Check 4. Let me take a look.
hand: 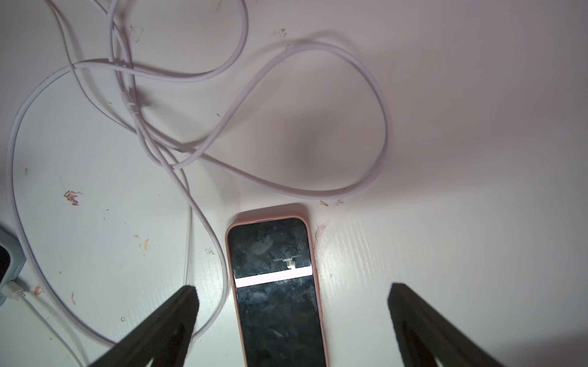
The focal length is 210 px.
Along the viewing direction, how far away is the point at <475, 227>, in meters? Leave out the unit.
0.177
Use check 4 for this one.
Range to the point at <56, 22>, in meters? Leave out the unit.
0.184
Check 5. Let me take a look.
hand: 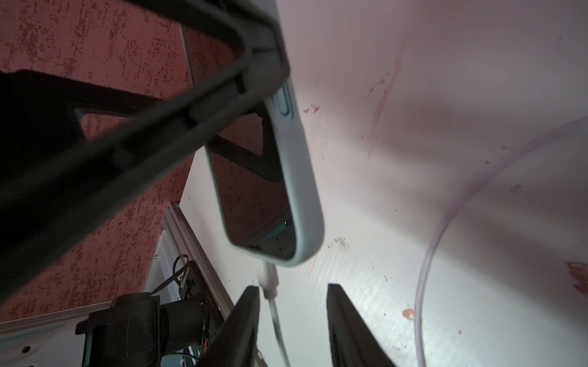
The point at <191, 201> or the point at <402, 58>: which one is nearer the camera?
point at <402, 58>
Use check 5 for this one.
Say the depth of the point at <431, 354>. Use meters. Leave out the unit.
0.144
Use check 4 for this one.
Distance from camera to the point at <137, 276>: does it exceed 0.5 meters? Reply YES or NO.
NO
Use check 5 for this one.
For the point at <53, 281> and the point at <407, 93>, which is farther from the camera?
point at <53, 281>
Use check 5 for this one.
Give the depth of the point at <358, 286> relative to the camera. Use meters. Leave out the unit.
0.183
